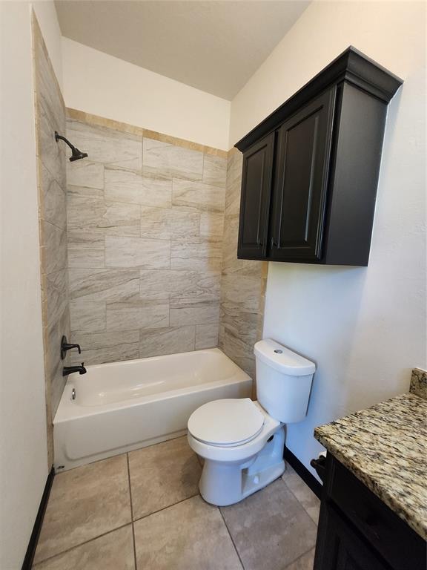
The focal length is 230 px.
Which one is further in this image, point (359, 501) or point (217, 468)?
point (217, 468)

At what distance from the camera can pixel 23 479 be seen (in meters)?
0.92

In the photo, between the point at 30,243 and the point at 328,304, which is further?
the point at 328,304

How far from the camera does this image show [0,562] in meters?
0.74

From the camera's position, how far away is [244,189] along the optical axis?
151cm

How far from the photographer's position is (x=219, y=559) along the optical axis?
3.36ft

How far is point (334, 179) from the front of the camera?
0.93m

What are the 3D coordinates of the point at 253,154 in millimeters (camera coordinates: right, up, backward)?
(247, 796, -1413)

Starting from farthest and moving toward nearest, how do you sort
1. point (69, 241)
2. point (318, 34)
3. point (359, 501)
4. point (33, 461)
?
point (69, 241) > point (318, 34) > point (33, 461) > point (359, 501)

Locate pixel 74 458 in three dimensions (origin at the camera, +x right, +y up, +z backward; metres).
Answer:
(-0.85, -1.06, -1.41)

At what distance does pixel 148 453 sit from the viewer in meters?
1.56

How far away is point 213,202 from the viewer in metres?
2.26

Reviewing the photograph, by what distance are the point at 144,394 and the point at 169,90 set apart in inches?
105

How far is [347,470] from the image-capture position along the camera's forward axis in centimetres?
58

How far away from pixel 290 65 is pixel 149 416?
98.4 inches

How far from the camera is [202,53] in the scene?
1.69m

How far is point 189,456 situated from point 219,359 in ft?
2.87

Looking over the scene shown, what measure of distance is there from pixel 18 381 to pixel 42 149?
110 cm

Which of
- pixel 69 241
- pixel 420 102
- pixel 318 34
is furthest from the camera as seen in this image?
pixel 69 241

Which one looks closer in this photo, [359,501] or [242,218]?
[359,501]

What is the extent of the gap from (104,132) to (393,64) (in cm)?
184

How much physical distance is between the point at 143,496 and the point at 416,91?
227cm

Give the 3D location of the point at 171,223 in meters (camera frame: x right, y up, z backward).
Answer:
(-0.39, 0.57, -2.12)
